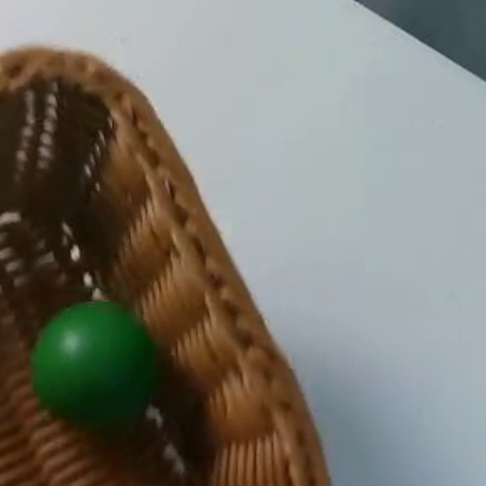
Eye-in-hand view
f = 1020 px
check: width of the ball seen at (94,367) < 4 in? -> yes
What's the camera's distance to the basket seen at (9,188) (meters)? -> about 0.406 m
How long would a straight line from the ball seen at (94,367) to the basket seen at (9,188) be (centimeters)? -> about 8.3 cm
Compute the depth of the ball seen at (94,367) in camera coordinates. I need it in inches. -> about 15.0 in
